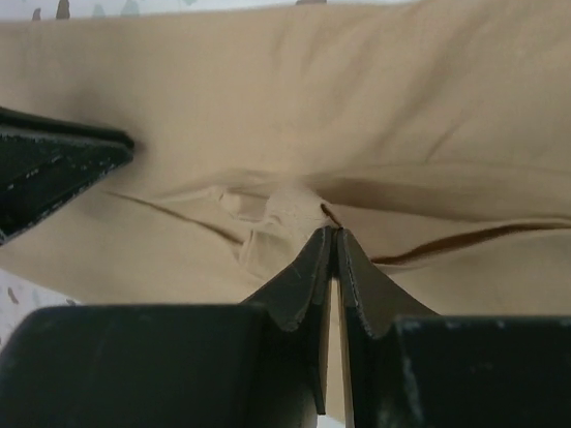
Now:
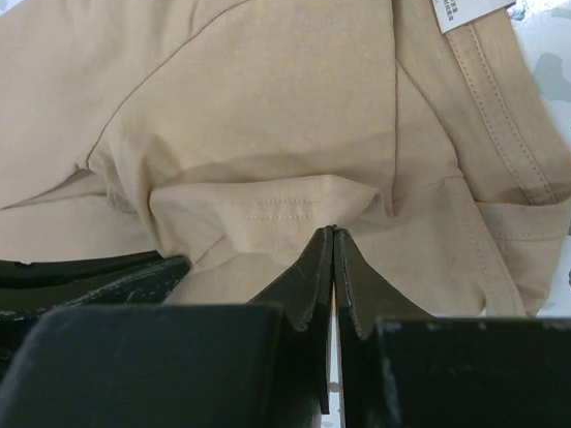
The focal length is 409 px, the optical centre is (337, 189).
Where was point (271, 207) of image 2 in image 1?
hidden
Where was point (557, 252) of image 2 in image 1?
out of view
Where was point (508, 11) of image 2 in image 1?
out of view
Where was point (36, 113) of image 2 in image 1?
[180, 121]
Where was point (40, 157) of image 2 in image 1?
[164, 163]
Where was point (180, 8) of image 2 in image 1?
[425, 126]
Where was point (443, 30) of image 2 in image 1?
out of view
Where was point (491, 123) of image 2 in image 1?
out of view
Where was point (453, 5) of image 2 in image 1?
out of view
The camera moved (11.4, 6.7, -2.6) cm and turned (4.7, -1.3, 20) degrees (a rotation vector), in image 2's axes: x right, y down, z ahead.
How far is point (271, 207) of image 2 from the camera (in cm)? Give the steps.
Same point in image 1: hidden, so can't triangulate
Depth by eye ≈ 19.4 cm
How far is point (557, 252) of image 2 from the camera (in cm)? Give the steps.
Same point in image 1: out of view, so can't triangulate
Depth by eye ≈ 17.0 cm
